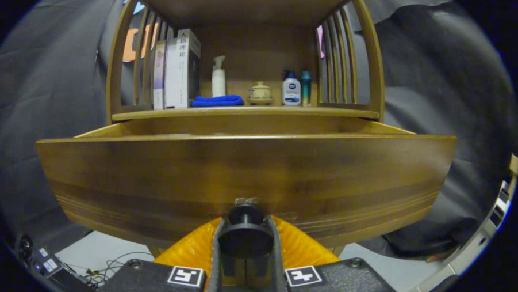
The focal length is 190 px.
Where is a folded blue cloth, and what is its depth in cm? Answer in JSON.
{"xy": [217, 101], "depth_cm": 49.3}
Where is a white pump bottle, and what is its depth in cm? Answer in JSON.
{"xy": [218, 78], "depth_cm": 57.9}
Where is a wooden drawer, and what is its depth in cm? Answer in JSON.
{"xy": [244, 178], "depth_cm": 12.7}
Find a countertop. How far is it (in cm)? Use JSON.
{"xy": [244, 112], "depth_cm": 29.4}
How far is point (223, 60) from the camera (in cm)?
58.6
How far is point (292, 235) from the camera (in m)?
0.104
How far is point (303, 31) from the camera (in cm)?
57.8
